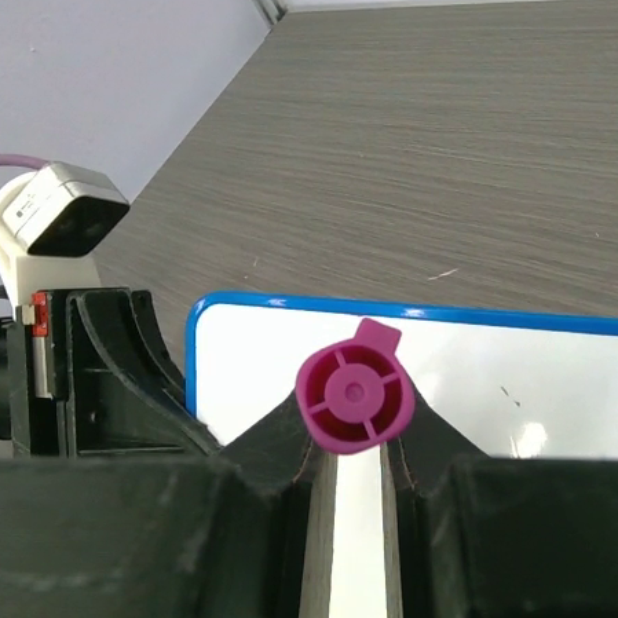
How broad is the magenta end cap at (x=354, y=391)? Report lengths in cm.
approx. 1.7cm
